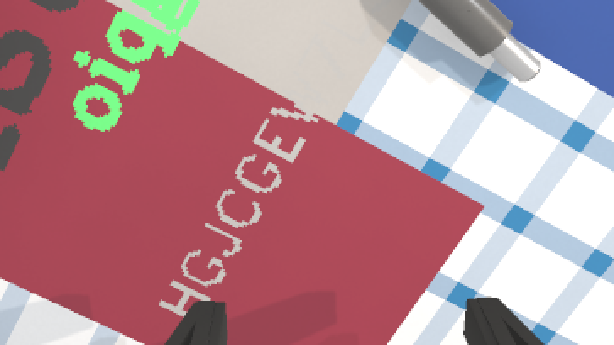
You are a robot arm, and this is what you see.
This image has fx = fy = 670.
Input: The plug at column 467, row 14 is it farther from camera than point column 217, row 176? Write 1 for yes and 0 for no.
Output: 0
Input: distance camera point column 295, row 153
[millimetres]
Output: 144 mm
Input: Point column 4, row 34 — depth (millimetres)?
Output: 134 mm
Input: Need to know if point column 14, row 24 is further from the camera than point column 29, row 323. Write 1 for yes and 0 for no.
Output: 0
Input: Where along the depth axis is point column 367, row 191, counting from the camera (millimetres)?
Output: 148 mm
